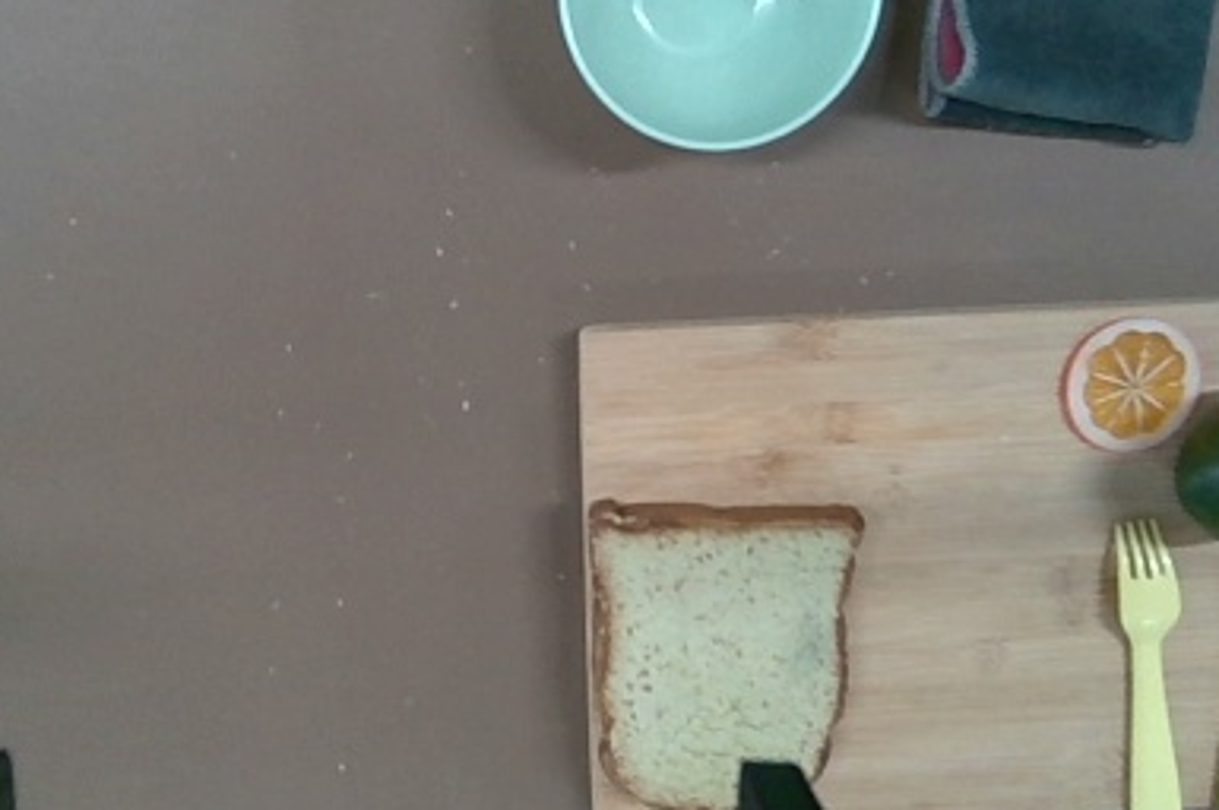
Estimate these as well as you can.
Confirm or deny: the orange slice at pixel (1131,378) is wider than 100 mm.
no
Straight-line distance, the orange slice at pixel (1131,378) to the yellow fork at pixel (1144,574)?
87 mm
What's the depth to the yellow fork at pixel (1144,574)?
524 mm
